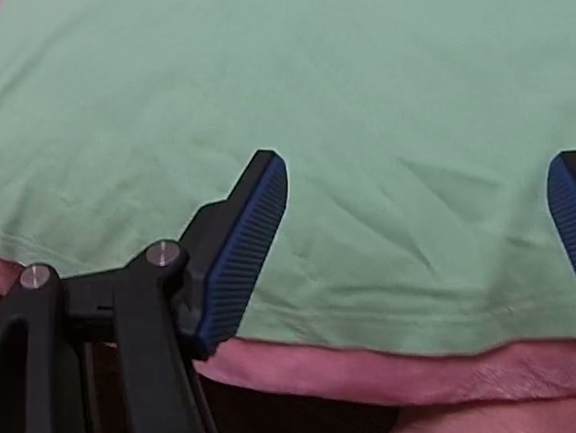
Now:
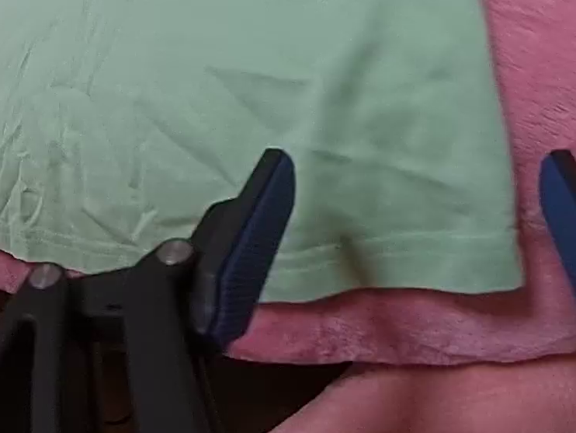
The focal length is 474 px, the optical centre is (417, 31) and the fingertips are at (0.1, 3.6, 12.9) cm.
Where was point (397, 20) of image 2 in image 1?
[572, 141]
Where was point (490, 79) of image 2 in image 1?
out of view
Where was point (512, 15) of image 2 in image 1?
out of view
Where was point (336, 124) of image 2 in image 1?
[525, 218]
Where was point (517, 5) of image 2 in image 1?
out of view
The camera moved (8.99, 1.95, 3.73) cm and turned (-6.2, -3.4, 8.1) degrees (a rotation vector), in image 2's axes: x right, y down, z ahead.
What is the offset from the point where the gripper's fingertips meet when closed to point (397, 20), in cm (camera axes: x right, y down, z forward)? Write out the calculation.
In image 1: (572, 141)
Lens distortion: small
Corrected for the turn = (572, 141) rotated by (6.2, 3.4, -8.1) degrees = (611, 65)
Shift in x = 611 - 397 = 214 px
Pixels from centre = 611 - 417 = 194 px
Depth = (focal length * move right - pixels from centre * move ahead) / shift = (474 * 8.99 - 194 * 3.73) / 214 = (4261.26 - 723.62) / 214 = 3537.64 / 214 = 16.5 cm
Right of the camera = (x - centre x) * depth / focal length = (397 - 417) * 16.5 / 474 = -0.7 cm
Down from the camera = (y - centre y) * depth / focal length = (20 - 31) * 16.5 / 474 = -0.4 cm
Offset = (right, down, depth) - fingertips = (-0.7, -0.4, 16.5) - (0.1, 3.6, 12.9) = (-0.8, -4.0, 3.6) cm
Between the fingers? no
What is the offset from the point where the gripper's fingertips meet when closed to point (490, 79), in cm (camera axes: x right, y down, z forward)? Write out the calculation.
In image 1: out of view, so can't triangulate
Estimated depth ~ 13.9 cm
Right of the camera = (x - centre x) * depth / focal length = (490 - 417) * 13.9 / 474 = 2.1 cm
Down from the camera = (y - centre y) * depth / focal length = (79 - 31) * 13.9 / 474 = 1.4 cm
Offset = (right, down, depth) - fingertips = (2.1, 1.4, 13.9) - (0.1, 3.6, 12.9) = (2.0, -2.2, 1.0) cm
Between the fingers? no
